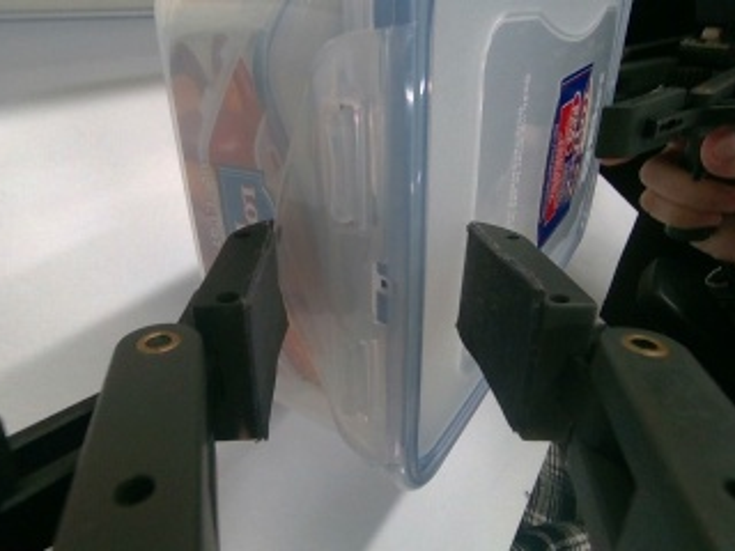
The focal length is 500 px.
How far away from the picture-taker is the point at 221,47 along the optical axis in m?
0.116

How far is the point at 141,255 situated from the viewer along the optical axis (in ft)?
0.592

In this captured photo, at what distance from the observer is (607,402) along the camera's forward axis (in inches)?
2.71

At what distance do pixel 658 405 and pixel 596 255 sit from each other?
390 millimetres

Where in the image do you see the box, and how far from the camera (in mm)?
(494,138), 145 mm

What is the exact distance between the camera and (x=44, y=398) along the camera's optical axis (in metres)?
0.138

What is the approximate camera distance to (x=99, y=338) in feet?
0.510

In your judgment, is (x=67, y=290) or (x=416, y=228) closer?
(x=416, y=228)

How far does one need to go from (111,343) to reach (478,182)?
12.5 cm

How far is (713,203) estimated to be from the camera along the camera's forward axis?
0.887 ft

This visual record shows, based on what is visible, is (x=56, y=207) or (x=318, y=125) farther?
(x=56, y=207)

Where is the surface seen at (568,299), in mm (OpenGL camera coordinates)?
(32, -4, -81)

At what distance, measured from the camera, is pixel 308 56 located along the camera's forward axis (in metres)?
0.099

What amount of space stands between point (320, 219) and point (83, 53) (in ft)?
0.591

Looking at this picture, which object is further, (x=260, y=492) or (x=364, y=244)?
(x=260, y=492)

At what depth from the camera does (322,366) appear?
0.452ft

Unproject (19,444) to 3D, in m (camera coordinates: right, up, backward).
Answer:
(-0.047, -0.023, -0.064)

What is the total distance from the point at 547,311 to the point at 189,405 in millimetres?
55
